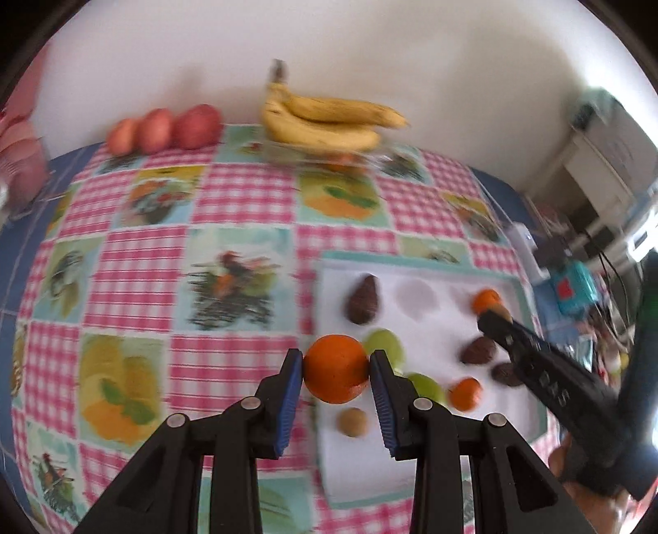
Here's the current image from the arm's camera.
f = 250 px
Not the pixel distance, the real one: how far is the orange at (x=335, y=368) from the spot at (x=330, y=78)? Tell me briefly.
=> 16.9 in or so.
Not the pixel distance, the real one: how far is the desk at (x=136, y=288) from the spot at (x=234, y=346)? Tell me briefly.
=> 5.0 in or so.
Not the pixel distance, the real one: how far is the spot at (x=200, y=123) from the spot at (x=457, y=376)? Tell me briefly.
=> 18.3 in or so.
Not the pixel distance, the real one: how far is the spot at (x=339, y=135) from the spot at (x=468, y=192)? Tell me briefly.
=> 11.3 in or so.
Estimate the camera's range to the desk at (x=136, y=288). Tell me briefly.
=> About 7.9 in.
which is nearer, the spot at (x=339, y=135) or the orange at (x=335, y=368)
Tell me briefly.
=> That's the orange at (x=335, y=368).
So how far away from us is the spot at (x=234, y=346) in this picture? Tell me briefly.
=> It's 8.1 in away.
Camera-to-spot at (x=200, y=123) range? Tell me briefly.
=> Around 10.6 in.
